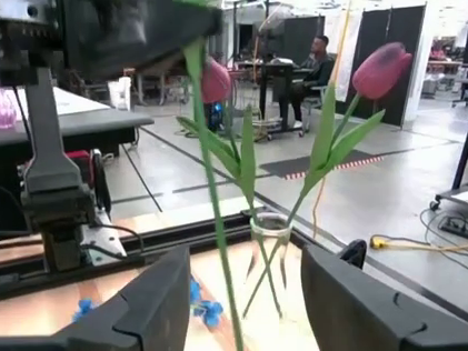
In this shot, the vertical image direction of the dark red tulip at (377, 76) with respect to the green leaf at (248, 166) is up.
The side of the image the dark red tulip at (377, 76) must move toward to reach the green leaf at (248, 166) is the left.
